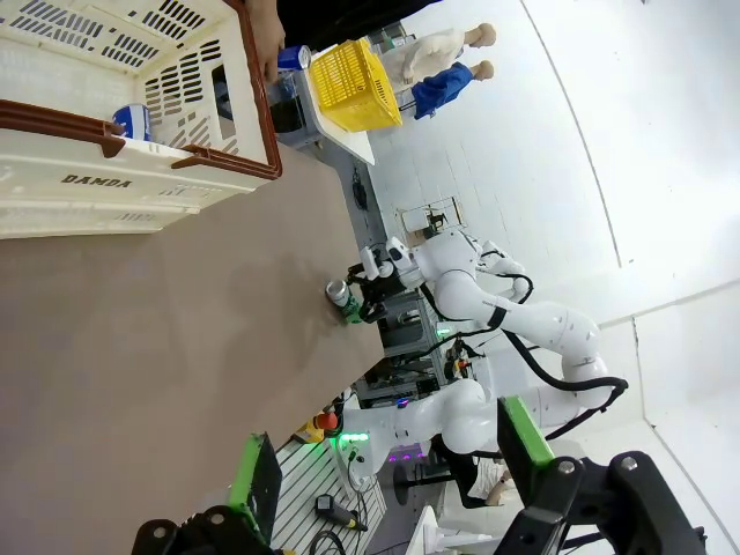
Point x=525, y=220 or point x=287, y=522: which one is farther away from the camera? In this photo, of point x=525, y=220 and point x=287, y=522, the more distant one is point x=525, y=220.
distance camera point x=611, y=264 The estimated depth of point x=611, y=264 from the camera is 3.828 metres.
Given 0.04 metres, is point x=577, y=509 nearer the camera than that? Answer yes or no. no
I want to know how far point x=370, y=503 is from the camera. Point x=370, y=503 lies at roughly 1.136 metres from the camera.
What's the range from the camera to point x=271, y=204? The estimated depth of point x=271, y=204 from the camera is 0.861 metres.
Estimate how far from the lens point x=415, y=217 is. The camera is separated from point x=415, y=217 by 2.861 metres.
